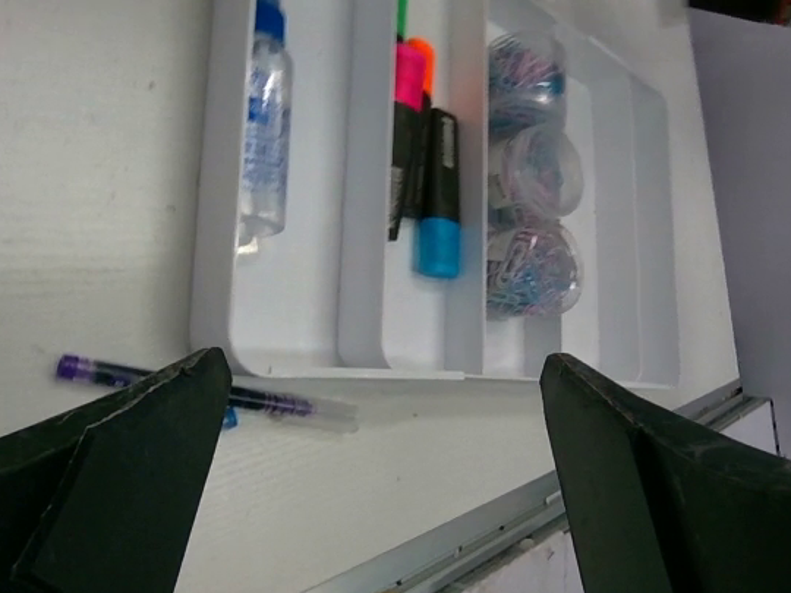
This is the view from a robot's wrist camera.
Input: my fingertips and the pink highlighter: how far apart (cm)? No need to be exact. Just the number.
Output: 22
